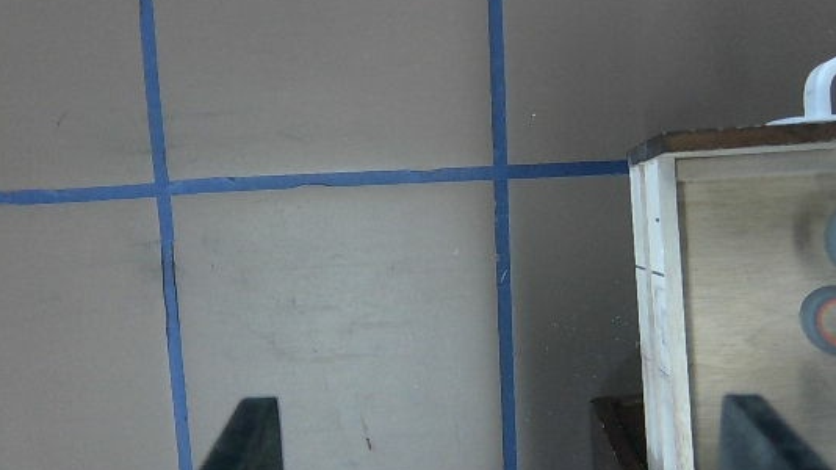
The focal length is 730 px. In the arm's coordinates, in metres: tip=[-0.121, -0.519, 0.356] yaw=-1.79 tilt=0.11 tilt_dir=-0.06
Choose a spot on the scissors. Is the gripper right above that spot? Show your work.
Scissors: at (819, 309)
Going straight down, the gripper lands at: (485, 231)
Offset right in the image ≈ 0.172 m
Offset up in the image ≈ -0.029 m
Image right, in the arm's axes = (cos(yaw), sin(yaw)) = (cos(-1.79), sin(-1.79)) = (-0.217, -0.976)
Image up, in the arm's axes = (-sin(yaw), cos(yaw)) = (0.976, -0.217)
Move = offset right × image right + offset up × image up = 0.172 × (-0.217, -0.976) + (-0.029) × (0.976, -0.217) = (-0.066, -0.162) m
New position = tip + move = (-0.121, -0.519) + (-0.066, -0.162) = (-0.187, -0.681) m
Distance to move = √((-0.066)² + (-0.162)²) = 0.175 m
Lined up (within 0.02 m)? 0.175 ≥ 0.02, so no
